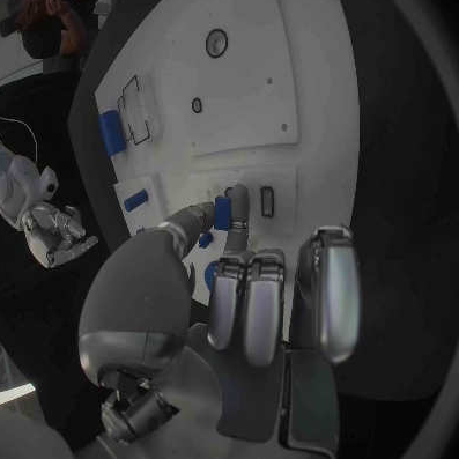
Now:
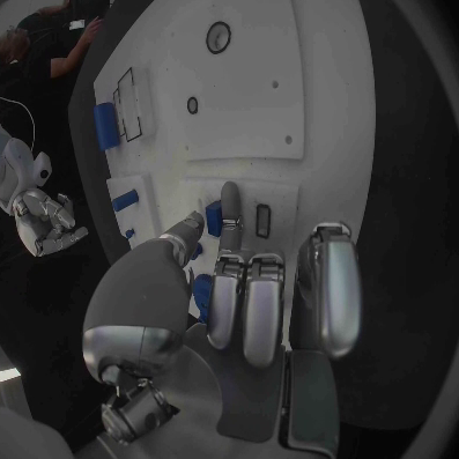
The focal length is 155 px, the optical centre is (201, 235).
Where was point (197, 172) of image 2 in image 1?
[204, 166]
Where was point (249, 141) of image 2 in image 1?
[249, 132]
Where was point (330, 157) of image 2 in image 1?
[321, 138]
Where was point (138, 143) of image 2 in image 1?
[145, 146]
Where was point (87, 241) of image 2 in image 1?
[96, 248]
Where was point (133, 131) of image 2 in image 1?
[140, 134]
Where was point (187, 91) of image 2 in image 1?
[191, 93]
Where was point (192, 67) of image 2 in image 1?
[194, 71]
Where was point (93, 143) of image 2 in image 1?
[97, 152]
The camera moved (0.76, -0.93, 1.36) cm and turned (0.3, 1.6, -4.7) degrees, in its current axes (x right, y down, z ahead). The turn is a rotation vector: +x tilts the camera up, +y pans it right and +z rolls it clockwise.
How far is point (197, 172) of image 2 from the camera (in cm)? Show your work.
Same point in image 1: (204, 166)
Lens distortion: too large to triangulate
Depth by eye ~ 15.3 cm
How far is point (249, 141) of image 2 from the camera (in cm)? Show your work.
Same point in image 1: (249, 132)
Lens distortion: too large to triangulate
Depth by eye ~ 10.2 cm
